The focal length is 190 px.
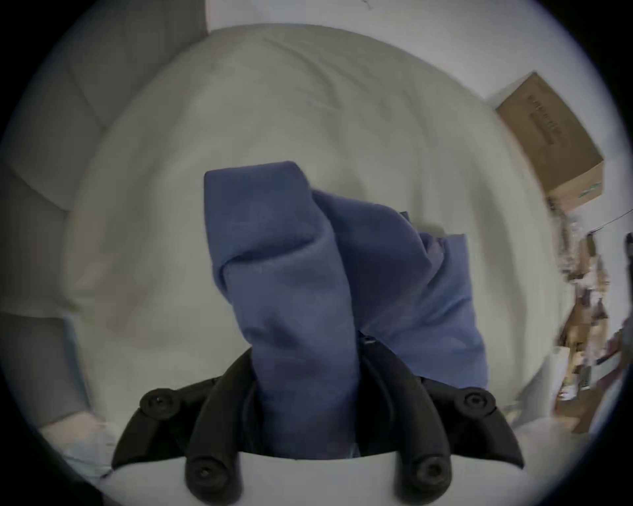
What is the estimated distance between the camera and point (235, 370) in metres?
0.064

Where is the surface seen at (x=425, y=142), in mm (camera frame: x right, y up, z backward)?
(157, 162, -211)

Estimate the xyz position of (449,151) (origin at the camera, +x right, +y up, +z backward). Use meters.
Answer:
(0.209, 0.162, -0.219)

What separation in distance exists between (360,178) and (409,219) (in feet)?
0.212

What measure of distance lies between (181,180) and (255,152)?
0.266 feet

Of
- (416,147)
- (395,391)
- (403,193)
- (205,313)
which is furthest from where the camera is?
(416,147)

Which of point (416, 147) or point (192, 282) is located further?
point (416, 147)

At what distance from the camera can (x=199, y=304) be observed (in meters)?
0.131

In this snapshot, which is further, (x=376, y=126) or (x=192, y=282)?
(x=376, y=126)

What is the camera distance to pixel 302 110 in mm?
188

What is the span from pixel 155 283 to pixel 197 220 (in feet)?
0.232

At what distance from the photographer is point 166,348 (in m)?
0.117

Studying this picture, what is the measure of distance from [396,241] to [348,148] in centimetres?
11.2

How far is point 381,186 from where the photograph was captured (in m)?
0.176

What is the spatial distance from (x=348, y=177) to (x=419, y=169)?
0.099m

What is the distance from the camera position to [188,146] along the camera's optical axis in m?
0.157

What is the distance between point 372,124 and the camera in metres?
0.199

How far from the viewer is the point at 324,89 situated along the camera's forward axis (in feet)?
0.677

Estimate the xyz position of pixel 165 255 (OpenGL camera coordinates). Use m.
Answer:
(-0.136, -0.002, -0.133)

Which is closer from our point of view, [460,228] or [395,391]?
[395,391]

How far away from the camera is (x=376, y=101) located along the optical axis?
21.8 centimetres

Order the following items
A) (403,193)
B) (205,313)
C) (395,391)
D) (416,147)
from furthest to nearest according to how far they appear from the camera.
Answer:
(416,147), (403,193), (205,313), (395,391)

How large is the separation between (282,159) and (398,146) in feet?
0.478
